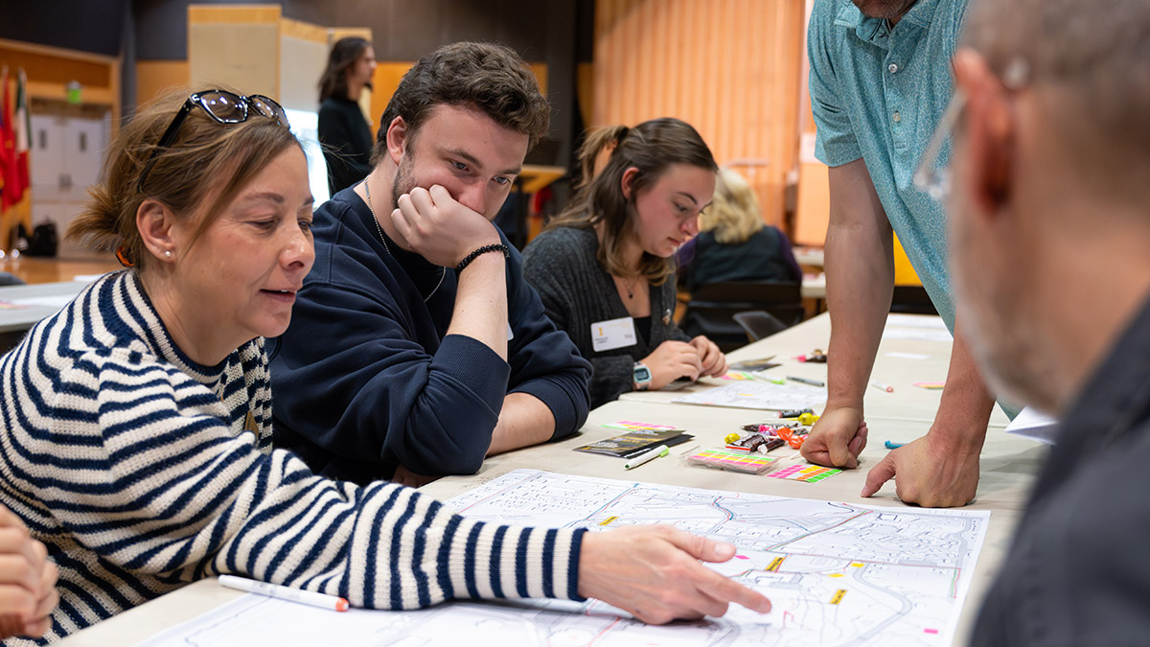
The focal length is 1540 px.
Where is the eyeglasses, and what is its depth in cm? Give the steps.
Location: (218, 112)
Opposite edges: (136, 183), (268, 97)
Size in the image = √((268 − 136)² + (183 − 97)²) = 158 px
Actual size ≈ 15.4 cm
Distance = focal length × actual size / size in the image = 1540 × 15.4 / 158 = 150.1 cm
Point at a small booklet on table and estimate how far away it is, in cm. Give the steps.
Location: (636, 442)
Opposite edges: (575, 450), (694, 436)
Size in the image = √((694 − 575)² + (450 − 436)²) = 120 px
Actual size ≈ 14.4 cm
Distance = focal length × actual size / size in the image = 1540 × 14.4 / 120 = 184.8 cm
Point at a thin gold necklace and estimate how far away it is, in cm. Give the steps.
Location: (385, 240)
Opposite edges: (363, 181), (435, 291)
Size in the image = √((435 − 363)² + (291 − 181)²) = 131 px
Actual size ≈ 16.5 cm
Distance = focal length × actual size / size in the image = 1540 × 16.5 / 131 = 194.0 cm
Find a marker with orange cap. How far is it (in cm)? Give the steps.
Location: (286, 593)
Opposite edges: (219, 579), (349, 606)
Size in the image = √((349 − 219)² + (606 − 579)²) = 133 px
Actual size ≈ 11.3 cm
Distance = focal length × actual size / size in the image = 1540 × 11.3 / 133 = 130.8 cm
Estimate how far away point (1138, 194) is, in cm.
94.9
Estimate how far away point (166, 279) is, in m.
1.463
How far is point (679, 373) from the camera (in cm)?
236.2
